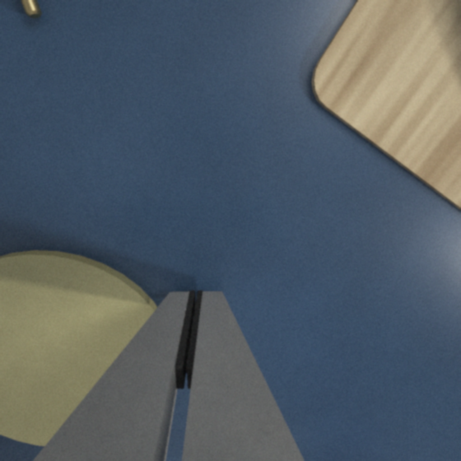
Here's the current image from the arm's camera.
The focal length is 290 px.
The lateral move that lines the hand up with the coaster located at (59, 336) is 5.2 cm to the left.
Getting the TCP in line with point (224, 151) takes 1.1 cm to the right and 5.3 cm up.
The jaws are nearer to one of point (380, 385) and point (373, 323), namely point (373, 323).
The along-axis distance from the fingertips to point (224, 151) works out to 0.5 cm.
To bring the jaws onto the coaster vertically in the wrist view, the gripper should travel 1.4 cm down.
